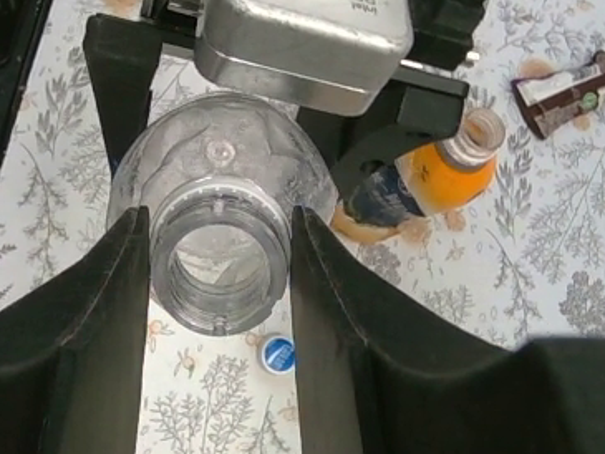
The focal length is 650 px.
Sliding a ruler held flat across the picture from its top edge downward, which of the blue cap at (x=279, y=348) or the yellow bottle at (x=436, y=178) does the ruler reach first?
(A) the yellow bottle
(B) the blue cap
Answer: (A) the yellow bottle
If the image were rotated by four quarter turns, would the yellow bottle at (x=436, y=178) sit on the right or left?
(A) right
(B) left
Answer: (A) right
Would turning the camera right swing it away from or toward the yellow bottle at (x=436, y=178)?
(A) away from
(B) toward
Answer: (B) toward
